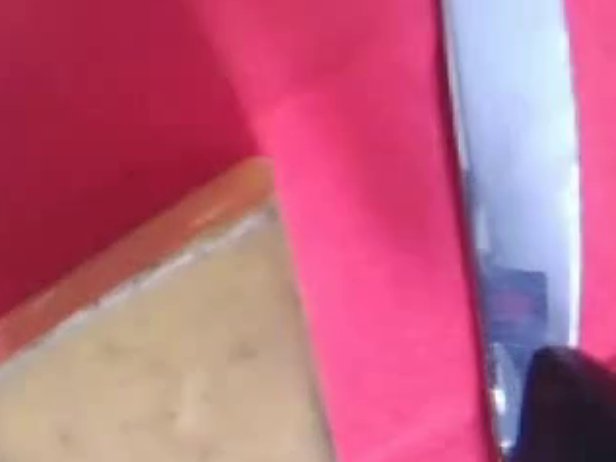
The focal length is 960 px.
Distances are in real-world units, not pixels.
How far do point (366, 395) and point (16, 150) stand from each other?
2.53 inches

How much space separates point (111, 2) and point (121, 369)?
54 millimetres

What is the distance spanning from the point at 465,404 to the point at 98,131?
0.227ft

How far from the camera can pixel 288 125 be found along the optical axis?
5.52 inches

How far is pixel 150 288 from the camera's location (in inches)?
4.41

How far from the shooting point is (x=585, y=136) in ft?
0.474

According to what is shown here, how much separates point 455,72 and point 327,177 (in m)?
0.024

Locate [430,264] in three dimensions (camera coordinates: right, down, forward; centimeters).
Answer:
(1.8, 0.5, 14.7)

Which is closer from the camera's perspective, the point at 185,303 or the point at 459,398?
the point at 185,303

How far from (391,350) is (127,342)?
0.049 metres

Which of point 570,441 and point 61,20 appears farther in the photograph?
point 61,20

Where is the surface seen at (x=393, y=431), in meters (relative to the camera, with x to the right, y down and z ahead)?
(0.013, 0.030, 0.152)

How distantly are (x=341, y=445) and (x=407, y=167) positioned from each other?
0.044 m

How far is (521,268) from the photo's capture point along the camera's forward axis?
14.7 cm

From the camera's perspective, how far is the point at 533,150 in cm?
14.3

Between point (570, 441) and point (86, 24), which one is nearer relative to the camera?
point (570, 441)

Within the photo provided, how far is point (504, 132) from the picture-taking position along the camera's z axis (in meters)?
0.142

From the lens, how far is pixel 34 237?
14.1 centimetres

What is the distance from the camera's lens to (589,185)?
0.146m

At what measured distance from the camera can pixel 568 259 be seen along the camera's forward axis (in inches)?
5.78

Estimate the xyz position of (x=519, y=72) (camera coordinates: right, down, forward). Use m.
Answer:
(0.030, -0.023, 0.141)
